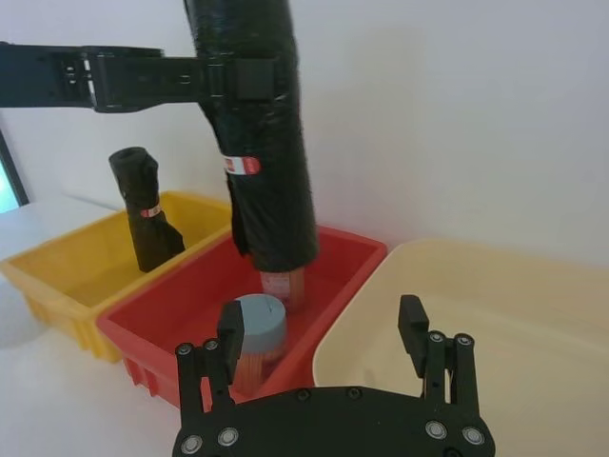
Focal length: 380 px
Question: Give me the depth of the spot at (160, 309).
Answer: In camera coordinates, the spot at (160, 309) has a depth of 0.372 m.

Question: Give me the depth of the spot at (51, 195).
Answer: In camera coordinates, the spot at (51, 195) has a depth of 0.775 m.

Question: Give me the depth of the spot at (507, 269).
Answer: In camera coordinates, the spot at (507, 269) has a depth of 0.381 m.

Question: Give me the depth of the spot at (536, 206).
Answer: In camera coordinates, the spot at (536, 206) has a depth of 0.355 m.

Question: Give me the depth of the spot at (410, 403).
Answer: In camera coordinates, the spot at (410, 403) has a depth of 0.110 m.

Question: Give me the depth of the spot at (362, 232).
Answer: In camera coordinates, the spot at (362, 232) has a depth of 0.467 m.

